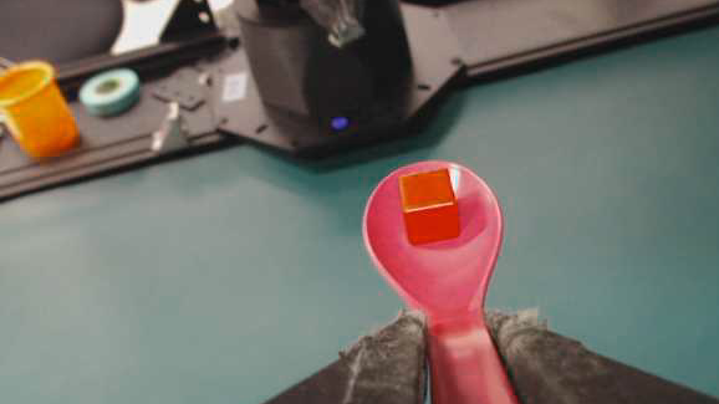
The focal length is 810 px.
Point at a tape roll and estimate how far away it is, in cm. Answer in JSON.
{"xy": [107, 91], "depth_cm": 72.0}
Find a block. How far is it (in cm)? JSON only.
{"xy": [429, 204], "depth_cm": 17.9}
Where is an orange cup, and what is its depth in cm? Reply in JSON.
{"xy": [34, 108], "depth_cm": 63.9}
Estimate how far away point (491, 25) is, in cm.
68.2
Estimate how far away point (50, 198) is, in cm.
61.9
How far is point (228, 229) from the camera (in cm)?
55.5
